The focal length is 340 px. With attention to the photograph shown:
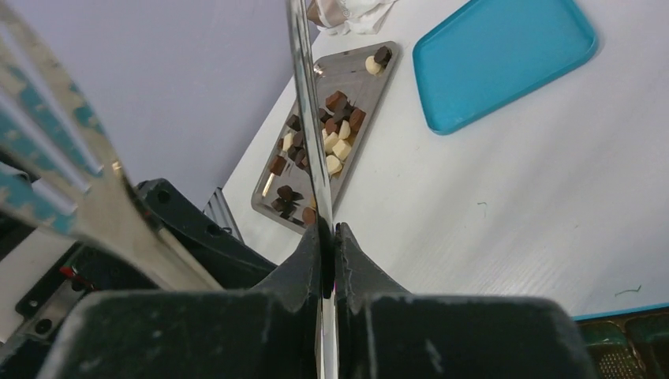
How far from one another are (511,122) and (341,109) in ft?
0.928

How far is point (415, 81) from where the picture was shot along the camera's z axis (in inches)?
19.52

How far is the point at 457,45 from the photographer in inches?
18.06

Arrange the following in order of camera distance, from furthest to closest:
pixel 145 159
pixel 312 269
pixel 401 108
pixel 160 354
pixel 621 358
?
pixel 145 159 > pixel 401 108 > pixel 621 358 > pixel 312 269 > pixel 160 354

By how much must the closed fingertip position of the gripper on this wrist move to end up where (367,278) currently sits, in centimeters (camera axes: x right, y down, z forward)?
(1.0, 0.5, -6.4)

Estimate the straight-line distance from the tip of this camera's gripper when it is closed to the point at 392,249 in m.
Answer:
0.279

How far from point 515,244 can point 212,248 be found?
26.7cm

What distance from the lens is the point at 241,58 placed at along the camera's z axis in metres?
0.776

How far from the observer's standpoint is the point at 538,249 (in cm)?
29.8

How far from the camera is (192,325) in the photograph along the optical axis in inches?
1.28

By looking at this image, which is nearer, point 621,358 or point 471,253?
point 621,358

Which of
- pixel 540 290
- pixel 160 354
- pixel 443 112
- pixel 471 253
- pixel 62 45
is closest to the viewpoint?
pixel 160 354

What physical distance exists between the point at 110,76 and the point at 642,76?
32.34 inches

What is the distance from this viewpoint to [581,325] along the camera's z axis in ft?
0.703

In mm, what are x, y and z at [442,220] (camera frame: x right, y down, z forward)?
(122, 33, 378)

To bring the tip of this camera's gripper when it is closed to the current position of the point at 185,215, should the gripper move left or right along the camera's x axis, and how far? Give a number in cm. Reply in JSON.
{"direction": "left", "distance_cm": 8.0}

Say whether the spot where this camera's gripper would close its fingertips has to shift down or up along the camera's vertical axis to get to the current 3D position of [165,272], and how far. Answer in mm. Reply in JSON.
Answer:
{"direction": "down", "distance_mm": 26}

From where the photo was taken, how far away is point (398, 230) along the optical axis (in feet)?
1.372

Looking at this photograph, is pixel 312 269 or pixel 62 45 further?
pixel 62 45

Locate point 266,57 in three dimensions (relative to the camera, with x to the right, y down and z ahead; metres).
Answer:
(-0.156, -0.314, 0.800)

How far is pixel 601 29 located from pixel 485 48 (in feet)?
0.388

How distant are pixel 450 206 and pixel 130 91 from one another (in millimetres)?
681

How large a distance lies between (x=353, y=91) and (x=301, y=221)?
24.3 centimetres

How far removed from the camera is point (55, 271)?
0.499 ft

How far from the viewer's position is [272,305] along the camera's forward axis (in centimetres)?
3.7

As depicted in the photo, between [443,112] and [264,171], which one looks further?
[264,171]

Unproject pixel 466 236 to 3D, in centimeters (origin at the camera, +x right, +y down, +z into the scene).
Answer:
(13.8, 4.7, 35.1)
